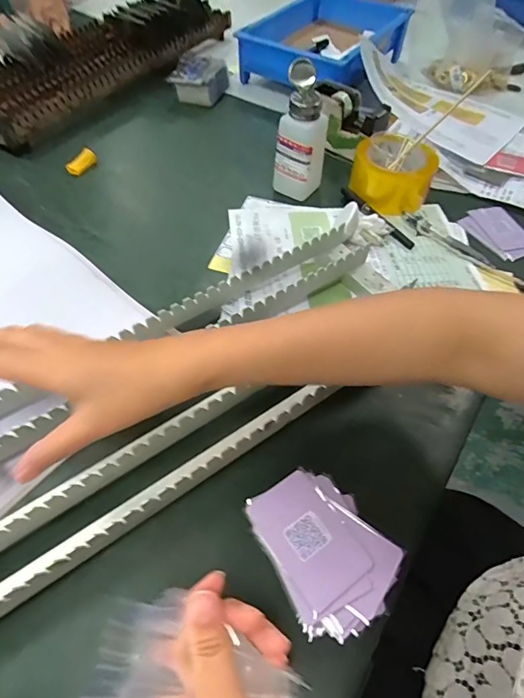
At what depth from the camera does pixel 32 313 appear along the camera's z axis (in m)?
0.44

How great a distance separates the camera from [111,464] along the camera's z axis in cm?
33.0

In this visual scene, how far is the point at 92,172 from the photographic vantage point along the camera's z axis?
626 mm

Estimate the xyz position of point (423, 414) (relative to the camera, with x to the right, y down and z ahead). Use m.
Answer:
(0.151, 0.062, 0.404)

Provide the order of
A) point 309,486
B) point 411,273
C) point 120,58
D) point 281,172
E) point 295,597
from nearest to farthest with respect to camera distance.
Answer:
point 295,597
point 309,486
point 411,273
point 281,172
point 120,58

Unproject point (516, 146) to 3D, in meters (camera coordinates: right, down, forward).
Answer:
(0.397, -0.316, 0.670)

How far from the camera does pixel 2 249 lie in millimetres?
458

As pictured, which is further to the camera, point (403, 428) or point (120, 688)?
point (403, 428)

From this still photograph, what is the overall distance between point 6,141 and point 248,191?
35.7cm

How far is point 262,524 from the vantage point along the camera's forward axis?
322 millimetres

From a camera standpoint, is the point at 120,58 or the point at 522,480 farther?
the point at 522,480

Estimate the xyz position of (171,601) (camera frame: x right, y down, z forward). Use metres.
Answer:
(-0.048, 0.135, 0.230)

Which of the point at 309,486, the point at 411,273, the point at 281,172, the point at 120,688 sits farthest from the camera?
the point at 281,172

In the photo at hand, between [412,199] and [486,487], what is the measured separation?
870 mm

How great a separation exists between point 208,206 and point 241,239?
8.5 centimetres

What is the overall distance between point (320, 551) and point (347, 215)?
1.265 ft

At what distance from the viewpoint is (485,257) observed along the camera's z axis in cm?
53.2

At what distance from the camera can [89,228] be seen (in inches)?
21.61

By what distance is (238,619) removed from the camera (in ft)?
0.76

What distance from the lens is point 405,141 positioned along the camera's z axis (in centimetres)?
57.4

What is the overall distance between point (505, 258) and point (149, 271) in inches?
17.55

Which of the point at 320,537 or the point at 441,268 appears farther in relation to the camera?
the point at 441,268

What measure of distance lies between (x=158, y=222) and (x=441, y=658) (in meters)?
0.56
